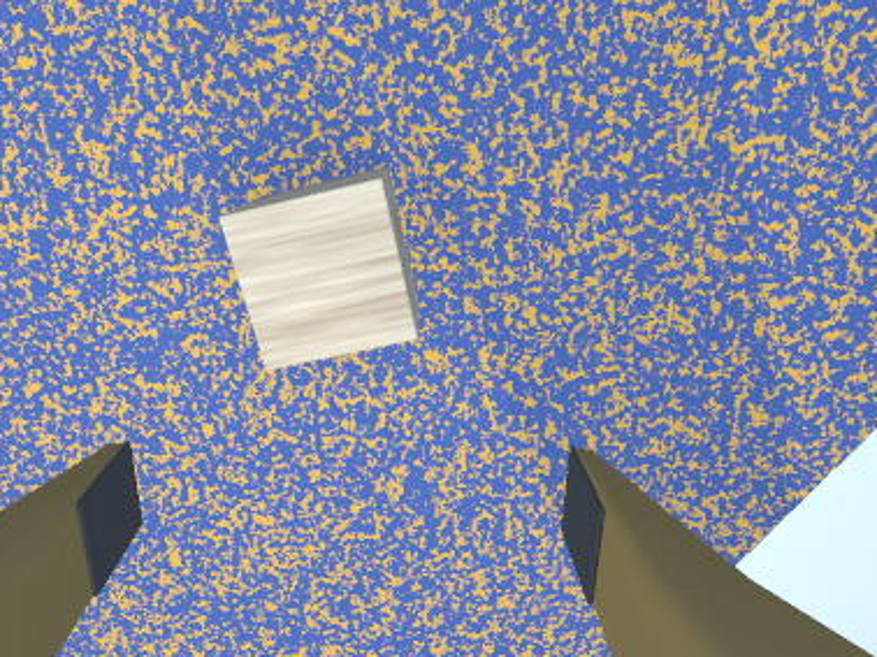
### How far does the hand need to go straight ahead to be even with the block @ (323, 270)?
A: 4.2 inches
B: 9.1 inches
A

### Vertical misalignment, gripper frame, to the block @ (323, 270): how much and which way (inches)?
up 0.6 inches

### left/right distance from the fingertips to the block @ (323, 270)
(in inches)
left 0.6 inches

